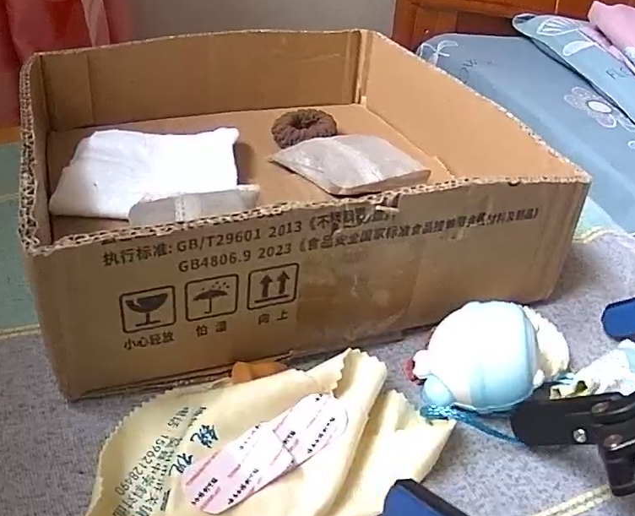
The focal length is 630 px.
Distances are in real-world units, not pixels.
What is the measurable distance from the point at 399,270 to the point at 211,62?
9.94 inches

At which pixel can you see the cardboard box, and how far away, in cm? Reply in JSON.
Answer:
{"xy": [314, 267], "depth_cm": 24.9}

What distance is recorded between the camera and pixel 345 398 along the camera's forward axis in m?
0.246

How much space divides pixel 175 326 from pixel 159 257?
0.035 m

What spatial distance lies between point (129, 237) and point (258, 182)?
0.171 meters

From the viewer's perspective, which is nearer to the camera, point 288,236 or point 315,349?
point 288,236

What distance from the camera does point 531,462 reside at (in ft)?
0.824

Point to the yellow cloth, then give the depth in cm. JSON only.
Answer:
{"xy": [313, 500], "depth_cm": 21.4}

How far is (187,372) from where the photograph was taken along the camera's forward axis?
255 millimetres

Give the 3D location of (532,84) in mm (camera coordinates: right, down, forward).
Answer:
(397, -314, 1064)

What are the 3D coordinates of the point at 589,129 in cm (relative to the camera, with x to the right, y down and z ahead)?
(44.9, -21.4, 94.3)

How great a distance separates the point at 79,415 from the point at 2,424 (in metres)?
0.033

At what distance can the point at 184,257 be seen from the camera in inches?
8.66

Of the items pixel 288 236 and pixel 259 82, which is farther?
pixel 259 82

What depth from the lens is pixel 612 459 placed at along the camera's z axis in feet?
0.620

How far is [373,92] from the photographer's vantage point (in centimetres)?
48.6

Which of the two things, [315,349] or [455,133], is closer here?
[315,349]

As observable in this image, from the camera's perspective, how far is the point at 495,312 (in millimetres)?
255

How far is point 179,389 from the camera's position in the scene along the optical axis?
25.3 centimetres
